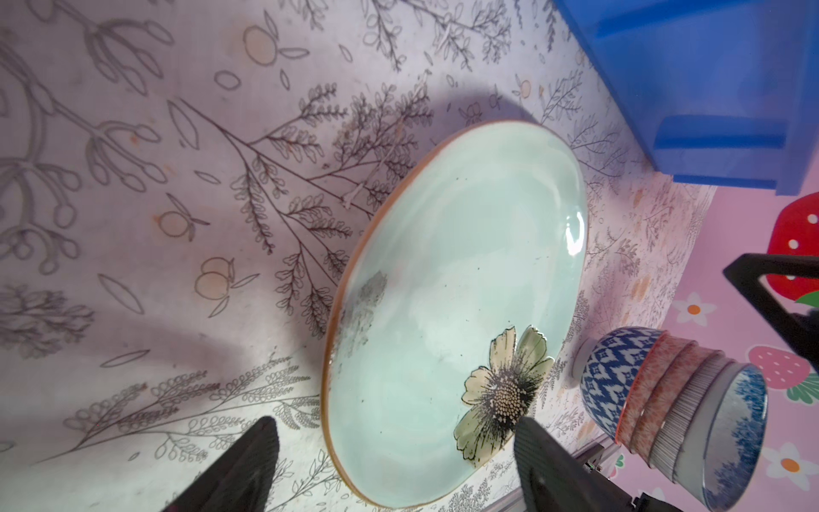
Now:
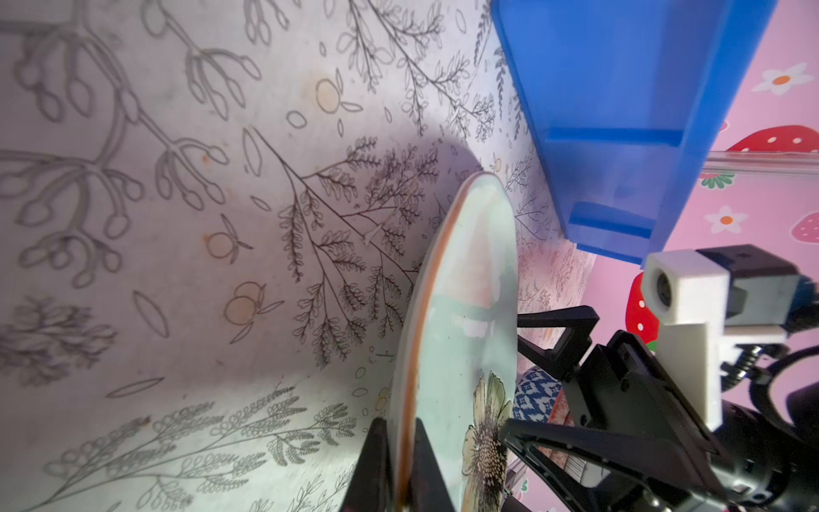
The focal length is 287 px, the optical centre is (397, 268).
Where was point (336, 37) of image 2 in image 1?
out of view
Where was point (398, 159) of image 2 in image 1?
[371, 104]
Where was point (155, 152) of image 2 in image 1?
[81, 141]
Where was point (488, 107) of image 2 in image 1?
[497, 15]
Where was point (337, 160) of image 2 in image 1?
[288, 117]
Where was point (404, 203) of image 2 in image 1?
[390, 155]
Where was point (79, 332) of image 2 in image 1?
[59, 313]
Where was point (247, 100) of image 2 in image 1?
[164, 69]
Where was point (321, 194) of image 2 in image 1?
[277, 158]
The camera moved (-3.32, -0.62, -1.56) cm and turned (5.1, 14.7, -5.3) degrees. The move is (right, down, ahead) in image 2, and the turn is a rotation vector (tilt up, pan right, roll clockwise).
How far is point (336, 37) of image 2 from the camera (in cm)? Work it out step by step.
In image 1: out of view, so can't triangulate
Depth by eye ≈ 9.0 cm
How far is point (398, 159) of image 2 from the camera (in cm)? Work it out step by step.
In image 1: (371, 104)
Lens distortion: small, but non-square pixels can throw off triangulation
Depth by eye ≈ 12.3 cm
